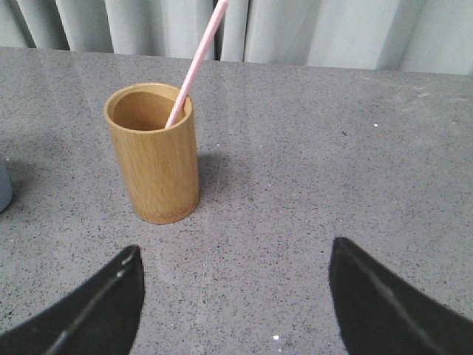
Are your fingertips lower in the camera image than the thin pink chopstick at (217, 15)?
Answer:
Yes.
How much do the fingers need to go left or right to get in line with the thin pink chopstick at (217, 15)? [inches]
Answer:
The lateral shift required before the jaws line up with the thin pink chopstick at (217, 15) is 0.7 inches left.
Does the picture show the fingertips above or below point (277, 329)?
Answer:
In the picture, the fingertips are above point (277, 329).
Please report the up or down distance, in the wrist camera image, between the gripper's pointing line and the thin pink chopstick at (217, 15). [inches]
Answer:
The up/down offset of the thin pink chopstick at (217, 15) from the tool axis, in the tool frame, is 3.3 inches up.
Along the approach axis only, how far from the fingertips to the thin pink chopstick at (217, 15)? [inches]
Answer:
The remaining forward travel before the fingers are even with the thin pink chopstick at (217, 15) is 9.2 inches.
